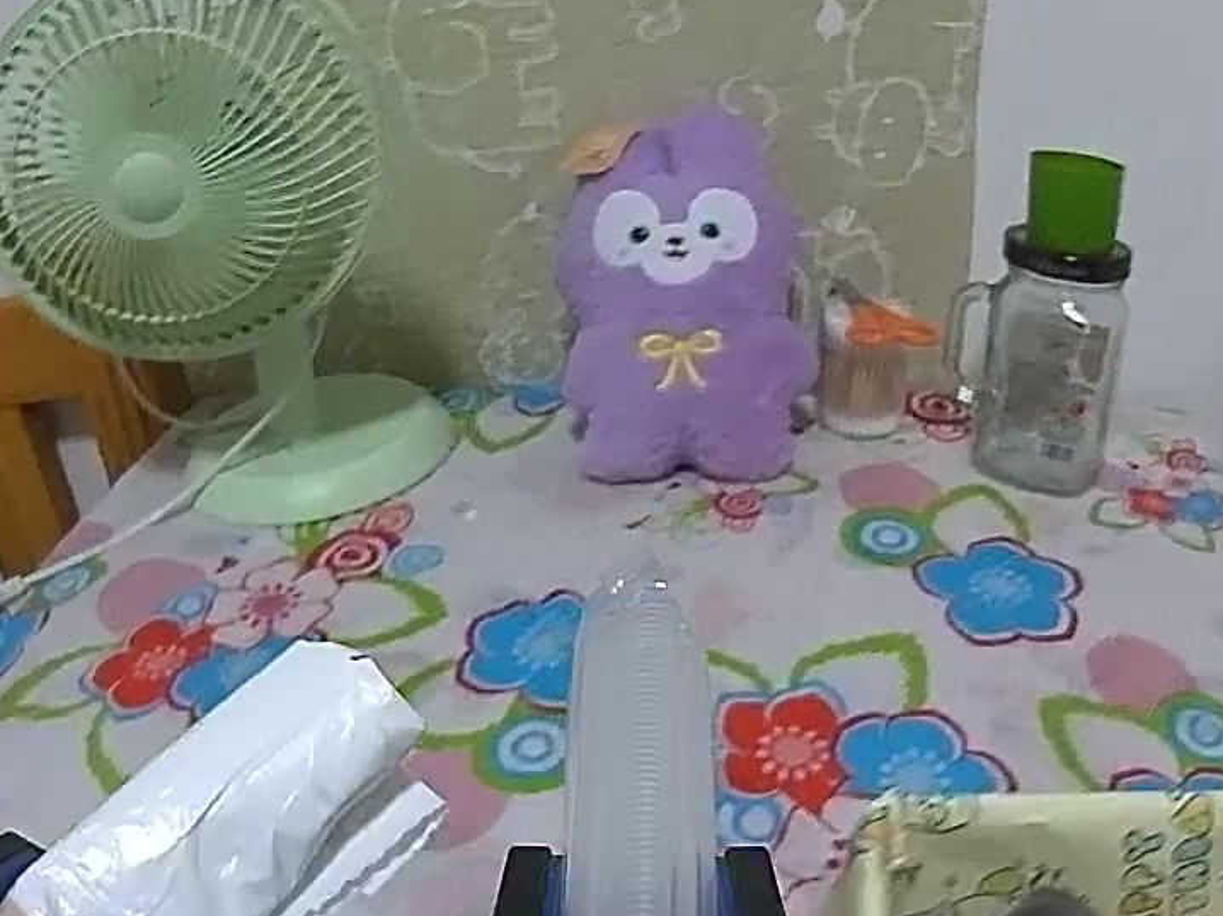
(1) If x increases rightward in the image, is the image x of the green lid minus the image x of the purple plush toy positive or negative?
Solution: positive
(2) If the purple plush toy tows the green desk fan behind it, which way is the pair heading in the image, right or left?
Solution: right
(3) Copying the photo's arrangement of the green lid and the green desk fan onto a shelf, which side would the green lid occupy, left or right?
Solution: right
